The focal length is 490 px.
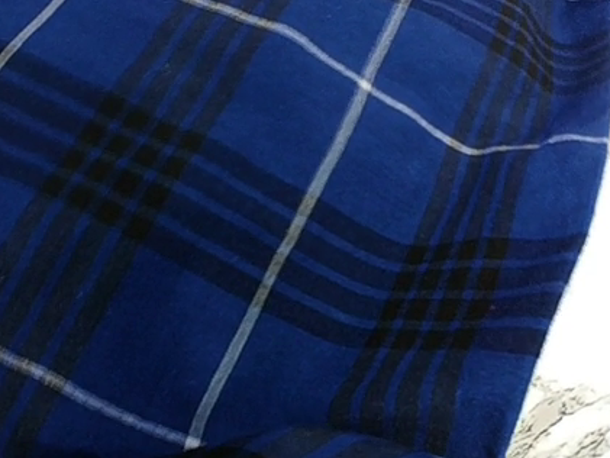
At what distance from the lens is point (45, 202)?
0.402ft

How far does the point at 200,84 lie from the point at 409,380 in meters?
0.107

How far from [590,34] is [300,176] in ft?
0.527

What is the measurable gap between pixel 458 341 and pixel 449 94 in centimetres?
8.9

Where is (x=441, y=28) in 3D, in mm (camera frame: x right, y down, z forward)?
(52, -78, 174)

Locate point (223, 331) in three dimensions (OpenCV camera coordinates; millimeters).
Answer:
(-22, 28, 131)

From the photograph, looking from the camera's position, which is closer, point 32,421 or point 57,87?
point 32,421

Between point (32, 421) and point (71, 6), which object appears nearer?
point (32, 421)

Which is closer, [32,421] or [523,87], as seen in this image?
[32,421]

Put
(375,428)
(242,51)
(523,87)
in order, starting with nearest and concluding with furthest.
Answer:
(375,428) → (242,51) → (523,87)

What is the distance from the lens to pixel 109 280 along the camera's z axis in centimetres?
12.4

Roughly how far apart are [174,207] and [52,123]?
4.5cm

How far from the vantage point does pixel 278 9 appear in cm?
15.6

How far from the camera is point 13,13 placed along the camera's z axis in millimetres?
130

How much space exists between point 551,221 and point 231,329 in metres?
0.104

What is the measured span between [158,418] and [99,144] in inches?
3.08

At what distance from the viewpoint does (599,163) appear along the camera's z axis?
0.479 feet

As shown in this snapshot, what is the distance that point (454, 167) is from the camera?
164 millimetres

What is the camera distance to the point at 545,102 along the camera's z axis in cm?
18.0

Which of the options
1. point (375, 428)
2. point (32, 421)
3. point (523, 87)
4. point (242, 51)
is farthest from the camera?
point (523, 87)

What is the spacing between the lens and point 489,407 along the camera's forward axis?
0.119 m

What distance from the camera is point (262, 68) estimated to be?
15.0 centimetres

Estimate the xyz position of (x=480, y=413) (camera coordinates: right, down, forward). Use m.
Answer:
(0.048, 0.049, 0.119)
